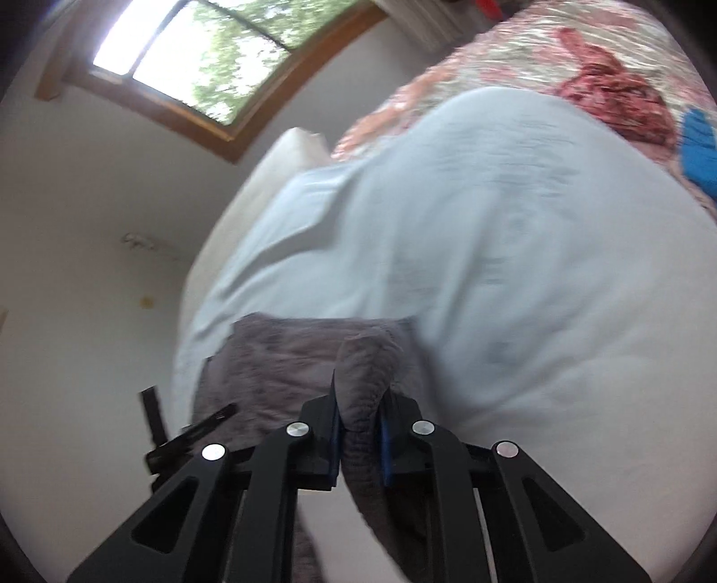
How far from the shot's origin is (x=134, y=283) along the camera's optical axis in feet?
4.86

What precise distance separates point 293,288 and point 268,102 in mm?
1621

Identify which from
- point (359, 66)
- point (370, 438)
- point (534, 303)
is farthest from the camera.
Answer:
point (359, 66)

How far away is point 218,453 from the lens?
61mm

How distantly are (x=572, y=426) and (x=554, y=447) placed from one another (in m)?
0.02

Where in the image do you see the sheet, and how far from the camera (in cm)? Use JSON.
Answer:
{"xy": [493, 233], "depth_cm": 20.8}

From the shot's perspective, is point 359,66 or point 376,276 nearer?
point 376,276

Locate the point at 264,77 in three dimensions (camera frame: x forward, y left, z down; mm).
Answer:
(1330, 632, -1531)

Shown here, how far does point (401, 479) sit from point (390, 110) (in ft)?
4.07

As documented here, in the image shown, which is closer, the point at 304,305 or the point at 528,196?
the point at 528,196

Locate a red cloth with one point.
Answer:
(613,99)

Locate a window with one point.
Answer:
(224,58)

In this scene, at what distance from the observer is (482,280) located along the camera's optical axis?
0.21 meters

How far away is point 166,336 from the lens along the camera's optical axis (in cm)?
152.1

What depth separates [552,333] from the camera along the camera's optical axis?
6.07 inches

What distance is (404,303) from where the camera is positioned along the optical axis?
0.918 ft

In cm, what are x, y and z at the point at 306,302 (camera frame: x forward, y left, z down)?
(41.6, 7.7, -0.1)

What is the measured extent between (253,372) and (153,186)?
1.92 m

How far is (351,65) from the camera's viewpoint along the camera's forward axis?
125.2 centimetres

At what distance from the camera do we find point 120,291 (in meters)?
1.36
